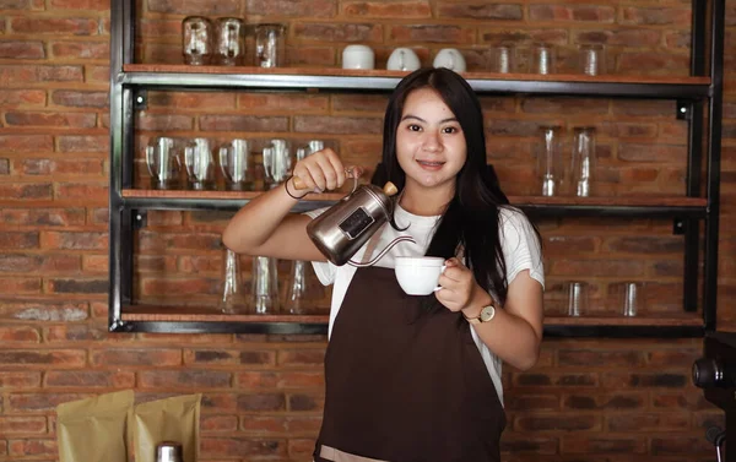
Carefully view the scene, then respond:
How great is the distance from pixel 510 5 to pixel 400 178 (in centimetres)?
110

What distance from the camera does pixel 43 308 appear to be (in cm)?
268

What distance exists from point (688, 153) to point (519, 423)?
0.94 m

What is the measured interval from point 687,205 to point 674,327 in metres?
0.34

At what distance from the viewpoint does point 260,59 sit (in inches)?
101

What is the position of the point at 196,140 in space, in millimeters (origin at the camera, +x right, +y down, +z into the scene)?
(-454, -241, 2500)

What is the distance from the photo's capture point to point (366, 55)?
2.54 metres

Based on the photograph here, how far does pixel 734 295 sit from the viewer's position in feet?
9.23

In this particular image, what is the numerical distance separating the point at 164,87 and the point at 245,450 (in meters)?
1.07

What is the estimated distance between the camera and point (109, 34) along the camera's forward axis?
2648 mm

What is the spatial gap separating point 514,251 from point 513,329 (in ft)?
0.55

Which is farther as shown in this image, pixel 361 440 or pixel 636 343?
pixel 636 343

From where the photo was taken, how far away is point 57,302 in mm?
2686

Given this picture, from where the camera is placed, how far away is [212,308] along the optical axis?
8.70 feet

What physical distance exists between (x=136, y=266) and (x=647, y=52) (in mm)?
1614

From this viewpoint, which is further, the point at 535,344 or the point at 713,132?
the point at 713,132

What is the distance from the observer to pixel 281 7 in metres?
2.69

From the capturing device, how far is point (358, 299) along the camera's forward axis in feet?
5.77

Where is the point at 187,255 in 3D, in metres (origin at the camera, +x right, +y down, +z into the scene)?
(-0.52, 0.07, 2.71)

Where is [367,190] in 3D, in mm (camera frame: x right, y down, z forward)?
(-1, -67, 1571)

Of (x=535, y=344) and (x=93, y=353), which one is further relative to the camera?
(x=93, y=353)
